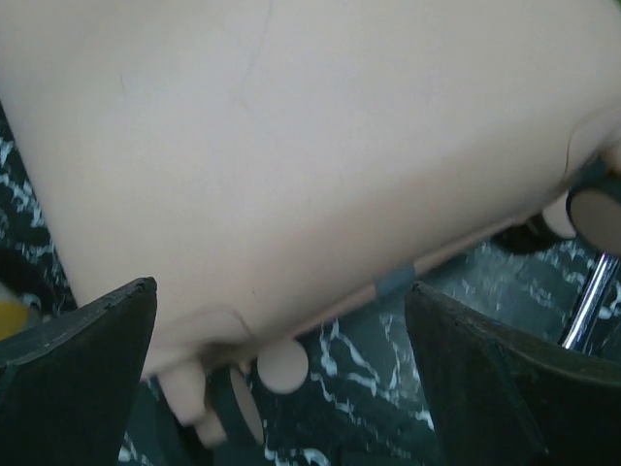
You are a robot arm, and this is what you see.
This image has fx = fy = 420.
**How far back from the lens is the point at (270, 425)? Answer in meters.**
0.407 meters.

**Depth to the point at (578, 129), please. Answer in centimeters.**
22.7 centimeters.

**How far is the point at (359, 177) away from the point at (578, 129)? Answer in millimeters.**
120 millimeters.

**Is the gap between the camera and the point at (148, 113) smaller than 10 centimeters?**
No.

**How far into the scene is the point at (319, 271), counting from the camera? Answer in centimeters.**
22.0 centimeters.

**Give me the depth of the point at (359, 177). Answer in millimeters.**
215 millimeters.

